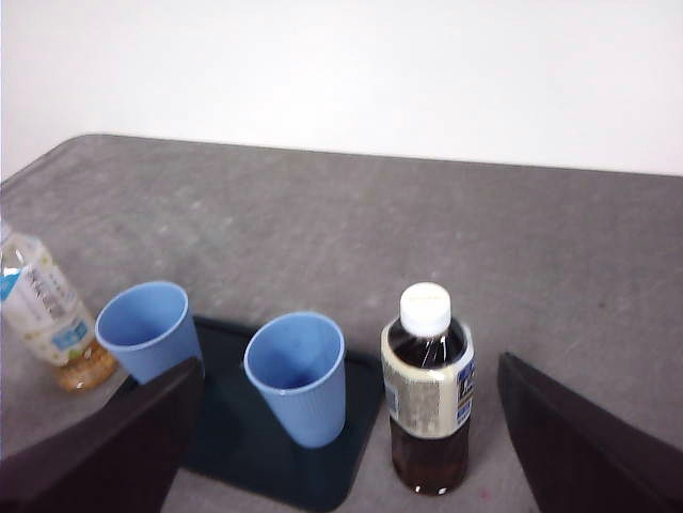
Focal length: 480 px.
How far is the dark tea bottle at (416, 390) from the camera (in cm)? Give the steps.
Actual size ≈ 6.0 cm
Opposite edges: (385, 393), (473, 385)
Size in the image = √((473 - 385)² + (393 - 385)²) = 88 px
Distance from the camera = focal length × actual size / size in the image = 480 × 6.0 / 88 = 32.7 cm
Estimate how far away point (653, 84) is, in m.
0.632
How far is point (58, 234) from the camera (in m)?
0.742
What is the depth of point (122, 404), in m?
0.095
